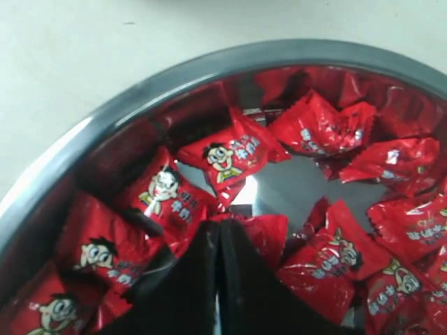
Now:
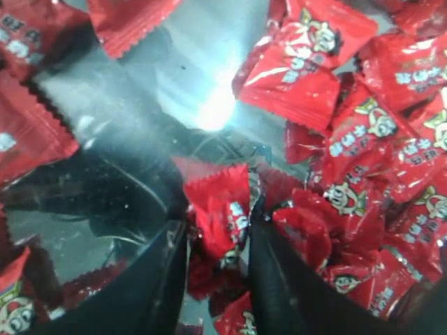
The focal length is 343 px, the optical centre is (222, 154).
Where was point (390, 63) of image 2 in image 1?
[400, 225]
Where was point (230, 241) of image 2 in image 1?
out of view
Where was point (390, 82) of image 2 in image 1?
[403, 238]
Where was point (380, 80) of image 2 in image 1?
[395, 237]
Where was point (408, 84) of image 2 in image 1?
[419, 240]
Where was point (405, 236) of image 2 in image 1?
out of view
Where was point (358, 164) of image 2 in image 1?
[395, 313]
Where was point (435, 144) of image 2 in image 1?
out of view
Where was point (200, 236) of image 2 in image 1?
out of view
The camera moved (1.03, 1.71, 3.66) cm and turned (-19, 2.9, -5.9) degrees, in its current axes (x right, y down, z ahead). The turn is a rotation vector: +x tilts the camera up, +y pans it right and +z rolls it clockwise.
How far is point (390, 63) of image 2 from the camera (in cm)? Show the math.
Match in image 1: (400, 225)
Lens distortion: small
With the camera's turn undone = (400, 225) rotated by (19, -2.9, 5.9) degrees = (373, 126)
Parallax in y = 126 - 63 = 63 px
Pixels from centre = 126 - 154 = -28 px
Depth = (focal length · move down - pixels from centre · move ahead) / parallax = (343 · 1.71 - (-28) · 3.66) / 63 = (586.53 - (-102.48)) / 63 = 689.01 / 63 = 10.9 cm
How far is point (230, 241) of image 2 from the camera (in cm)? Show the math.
Match in image 1: out of view, so can't triangulate
Depth ≈ 10.6 cm
